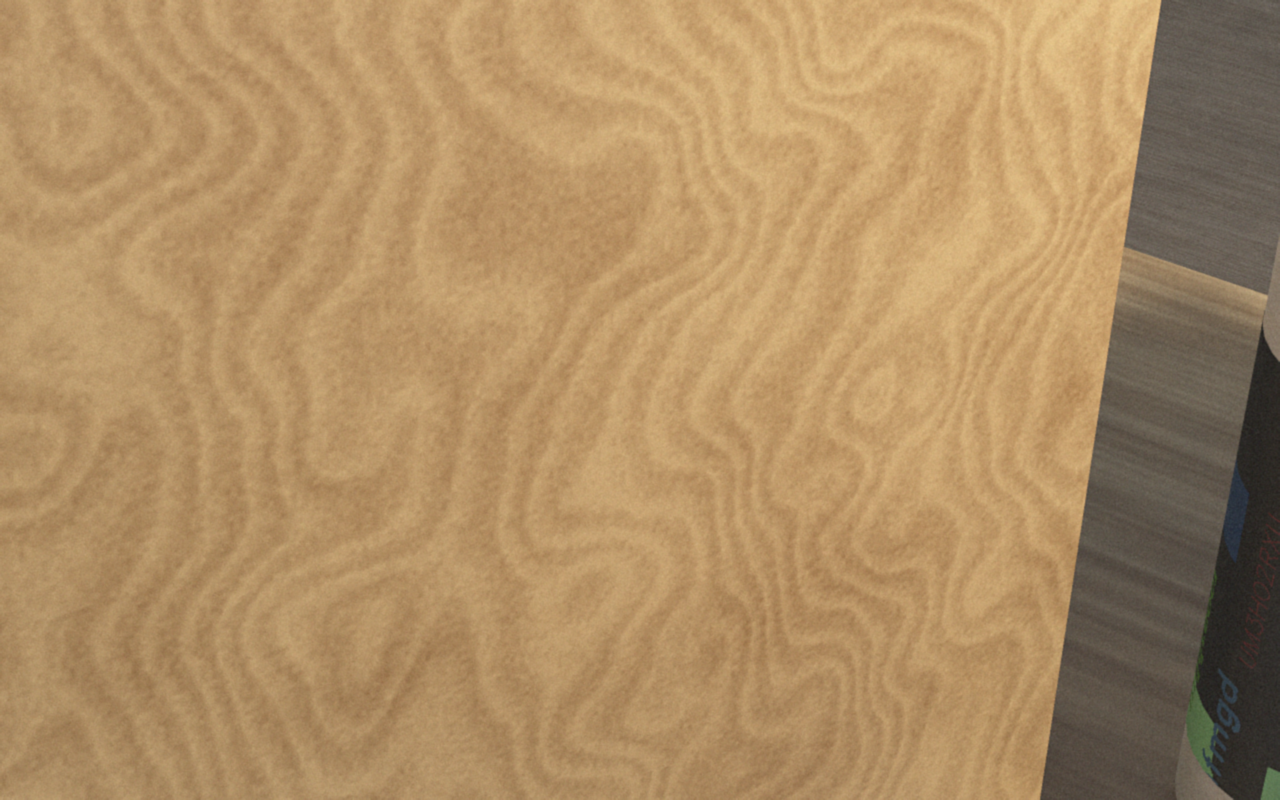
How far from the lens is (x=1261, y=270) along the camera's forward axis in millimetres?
2309

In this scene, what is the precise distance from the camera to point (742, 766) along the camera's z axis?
0.368m

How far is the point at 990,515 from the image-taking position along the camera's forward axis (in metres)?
0.376

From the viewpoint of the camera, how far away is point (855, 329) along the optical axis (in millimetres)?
336

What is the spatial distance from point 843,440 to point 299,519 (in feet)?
0.297

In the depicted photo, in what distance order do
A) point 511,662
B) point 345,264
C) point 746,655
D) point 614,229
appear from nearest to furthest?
point 345,264
point 614,229
point 511,662
point 746,655

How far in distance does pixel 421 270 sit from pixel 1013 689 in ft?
0.536

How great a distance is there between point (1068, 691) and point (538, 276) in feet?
0.724

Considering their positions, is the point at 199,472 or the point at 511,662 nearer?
the point at 199,472

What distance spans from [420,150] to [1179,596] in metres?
0.278

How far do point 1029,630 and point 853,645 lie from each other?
0.042 metres

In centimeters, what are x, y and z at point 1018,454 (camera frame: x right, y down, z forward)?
(6.0, 0.9, 37.3)

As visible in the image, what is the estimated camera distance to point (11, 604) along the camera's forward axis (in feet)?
0.889

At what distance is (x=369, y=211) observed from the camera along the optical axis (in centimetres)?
27.5

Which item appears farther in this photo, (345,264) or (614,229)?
(614,229)

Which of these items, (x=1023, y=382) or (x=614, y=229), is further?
(x=1023, y=382)

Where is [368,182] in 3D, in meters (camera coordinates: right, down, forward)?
(-0.031, -0.025, 0.273)

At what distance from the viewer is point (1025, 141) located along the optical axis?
339 mm

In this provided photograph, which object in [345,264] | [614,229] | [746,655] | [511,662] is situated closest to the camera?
[345,264]

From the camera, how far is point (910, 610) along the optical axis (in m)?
0.376

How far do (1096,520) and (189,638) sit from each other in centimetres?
28.5

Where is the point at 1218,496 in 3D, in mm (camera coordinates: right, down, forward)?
(131, 22, 537)

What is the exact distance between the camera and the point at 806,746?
37.6cm
